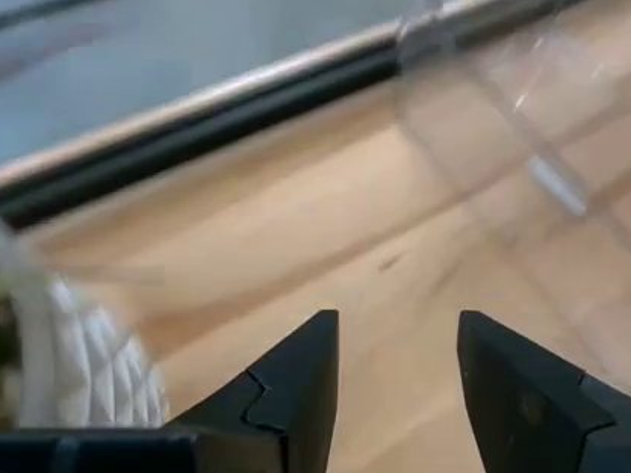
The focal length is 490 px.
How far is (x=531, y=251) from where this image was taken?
25.8 cm

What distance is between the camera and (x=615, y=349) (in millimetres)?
234

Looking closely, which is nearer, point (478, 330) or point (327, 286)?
point (478, 330)

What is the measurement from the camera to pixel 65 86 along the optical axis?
1.327 metres

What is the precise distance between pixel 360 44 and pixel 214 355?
0.206m

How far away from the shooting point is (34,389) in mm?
109

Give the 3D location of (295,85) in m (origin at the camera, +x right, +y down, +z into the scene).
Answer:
(-0.011, -0.089, 0.293)

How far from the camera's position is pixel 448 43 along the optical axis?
315 millimetres

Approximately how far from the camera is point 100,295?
249mm

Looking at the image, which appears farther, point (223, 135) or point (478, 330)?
point (223, 135)

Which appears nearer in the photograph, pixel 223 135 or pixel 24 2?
pixel 223 135

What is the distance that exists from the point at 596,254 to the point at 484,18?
175 millimetres

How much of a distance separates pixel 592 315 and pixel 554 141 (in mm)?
110

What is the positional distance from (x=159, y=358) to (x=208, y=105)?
0.141 metres

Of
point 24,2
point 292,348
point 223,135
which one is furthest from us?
point 24,2

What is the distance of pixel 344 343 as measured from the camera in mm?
238

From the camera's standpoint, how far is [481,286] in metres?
0.250

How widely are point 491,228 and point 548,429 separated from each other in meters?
0.213

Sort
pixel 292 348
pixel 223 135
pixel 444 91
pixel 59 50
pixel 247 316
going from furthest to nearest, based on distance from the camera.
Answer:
pixel 59 50
pixel 444 91
pixel 223 135
pixel 247 316
pixel 292 348

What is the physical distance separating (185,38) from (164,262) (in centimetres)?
133.0

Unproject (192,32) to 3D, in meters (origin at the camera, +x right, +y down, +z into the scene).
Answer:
(-0.342, -0.577, 1.436)

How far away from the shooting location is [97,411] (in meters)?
0.134

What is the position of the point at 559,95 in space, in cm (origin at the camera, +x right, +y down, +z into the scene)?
(15.8, -9.1, 30.5)
